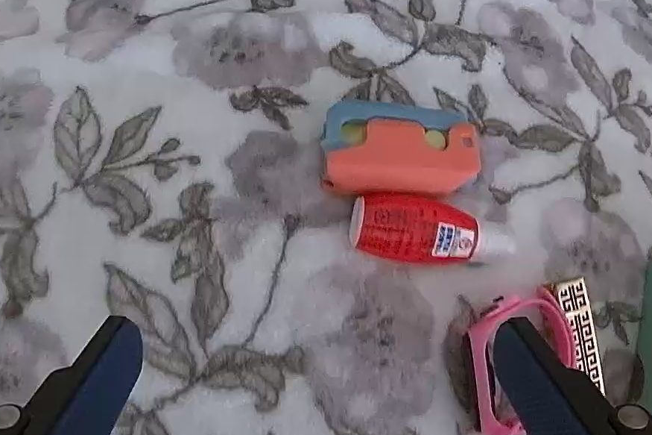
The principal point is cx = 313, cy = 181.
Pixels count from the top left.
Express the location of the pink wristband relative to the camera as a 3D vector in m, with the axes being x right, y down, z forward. (0.069, 0.076, 0.171)
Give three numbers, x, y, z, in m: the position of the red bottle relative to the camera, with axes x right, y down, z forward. (0.041, 0.018, 0.183)
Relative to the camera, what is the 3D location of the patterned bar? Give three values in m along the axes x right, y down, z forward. (0.125, 0.064, 0.181)
